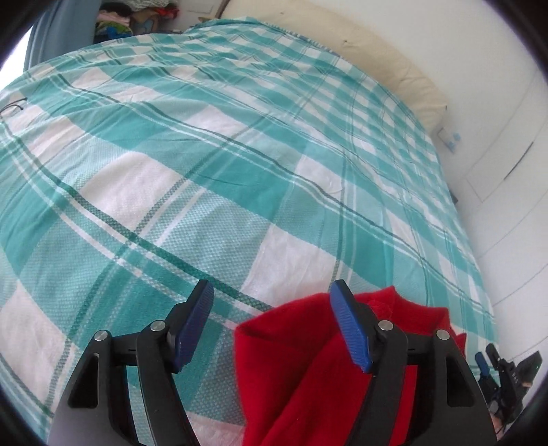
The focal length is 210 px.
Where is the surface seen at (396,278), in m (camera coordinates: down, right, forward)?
(0.064, 0.160, 0.233)

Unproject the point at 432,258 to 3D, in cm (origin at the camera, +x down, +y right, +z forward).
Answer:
(5.7, 31.0, 31.8)

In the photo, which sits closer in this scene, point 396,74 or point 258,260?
point 258,260

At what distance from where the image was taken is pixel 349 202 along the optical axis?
0.284 metres

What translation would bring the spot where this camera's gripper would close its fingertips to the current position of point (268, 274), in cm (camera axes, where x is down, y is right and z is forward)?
(0.2, -0.2, 3.7)

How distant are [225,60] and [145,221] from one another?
694 mm

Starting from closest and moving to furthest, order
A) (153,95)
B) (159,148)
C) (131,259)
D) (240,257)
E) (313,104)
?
1. (131,259)
2. (240,257)
3. (159,148)
4. (153,95)
5. (313,104)

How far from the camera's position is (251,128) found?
0.981 feet

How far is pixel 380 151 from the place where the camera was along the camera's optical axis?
1.863 feet

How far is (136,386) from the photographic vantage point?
8.5cm

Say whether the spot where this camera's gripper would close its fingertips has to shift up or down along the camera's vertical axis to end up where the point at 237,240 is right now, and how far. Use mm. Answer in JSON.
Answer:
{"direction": "up", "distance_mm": 25}

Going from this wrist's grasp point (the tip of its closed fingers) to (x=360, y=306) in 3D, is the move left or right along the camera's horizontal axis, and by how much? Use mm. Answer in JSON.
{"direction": "right", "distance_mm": 41}

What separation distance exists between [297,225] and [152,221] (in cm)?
13.5

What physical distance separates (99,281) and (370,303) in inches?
9.23

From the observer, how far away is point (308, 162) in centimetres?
30.4

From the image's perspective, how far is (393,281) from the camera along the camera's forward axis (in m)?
0.228

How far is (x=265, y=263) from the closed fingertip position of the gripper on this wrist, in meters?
0.043

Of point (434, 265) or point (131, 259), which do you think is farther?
point (434, 265)

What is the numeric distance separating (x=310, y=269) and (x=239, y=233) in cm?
7.1

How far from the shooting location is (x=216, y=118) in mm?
276

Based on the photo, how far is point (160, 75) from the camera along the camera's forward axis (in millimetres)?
318

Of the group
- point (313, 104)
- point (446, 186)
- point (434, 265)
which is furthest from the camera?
point (446, 186)

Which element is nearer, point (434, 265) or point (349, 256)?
point (349, 256)

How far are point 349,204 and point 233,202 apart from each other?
0.169 metres

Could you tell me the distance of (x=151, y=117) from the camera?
22.2 cm

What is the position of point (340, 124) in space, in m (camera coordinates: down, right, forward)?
(-0.322, 0.215, 0.576)

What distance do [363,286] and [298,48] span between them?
1165mm
